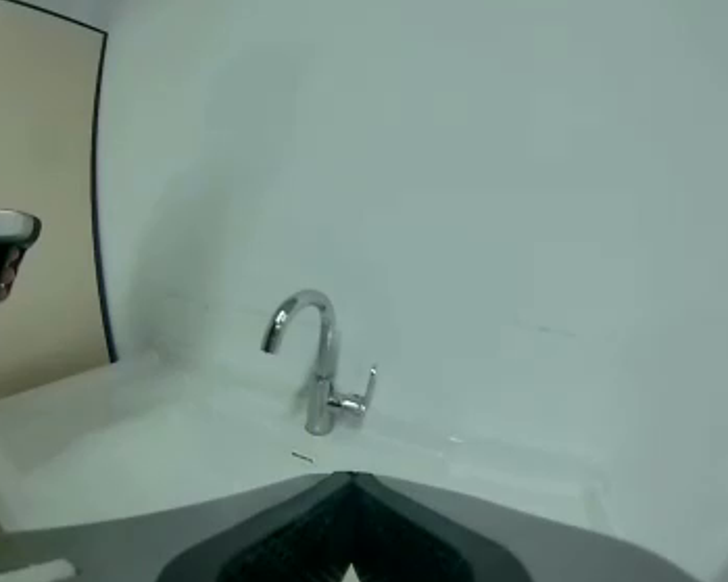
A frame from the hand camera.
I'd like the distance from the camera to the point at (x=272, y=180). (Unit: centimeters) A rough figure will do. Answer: Approximately 61 cm
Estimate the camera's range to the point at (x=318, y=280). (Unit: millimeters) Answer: Approximately 592 mm
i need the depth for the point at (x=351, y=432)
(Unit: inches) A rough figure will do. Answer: Approximately 21 in
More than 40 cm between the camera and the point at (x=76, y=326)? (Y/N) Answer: Y
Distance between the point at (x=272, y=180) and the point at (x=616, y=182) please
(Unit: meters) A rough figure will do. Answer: Approximately 0.62 m
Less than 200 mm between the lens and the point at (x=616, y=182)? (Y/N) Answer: N
